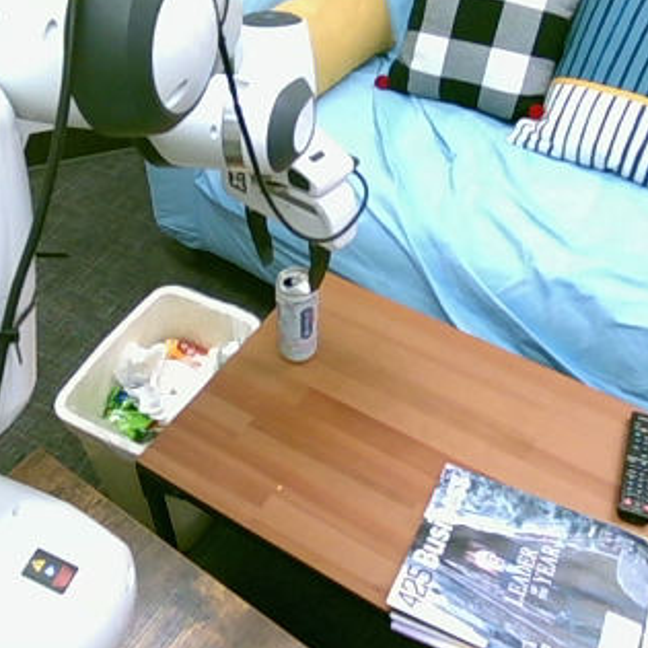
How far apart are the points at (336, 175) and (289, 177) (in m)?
0.053
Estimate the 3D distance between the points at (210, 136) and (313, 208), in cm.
18.2
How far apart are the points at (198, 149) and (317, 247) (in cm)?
22.9
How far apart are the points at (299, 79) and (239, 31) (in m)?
0.235
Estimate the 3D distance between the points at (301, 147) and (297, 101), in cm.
4.7
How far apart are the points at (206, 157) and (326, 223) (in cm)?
17.3
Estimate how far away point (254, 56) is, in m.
0.800
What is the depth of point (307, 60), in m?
0.840
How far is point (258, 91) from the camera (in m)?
0.780
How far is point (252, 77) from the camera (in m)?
0.790
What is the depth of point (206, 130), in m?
0.788
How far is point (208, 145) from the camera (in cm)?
79.5
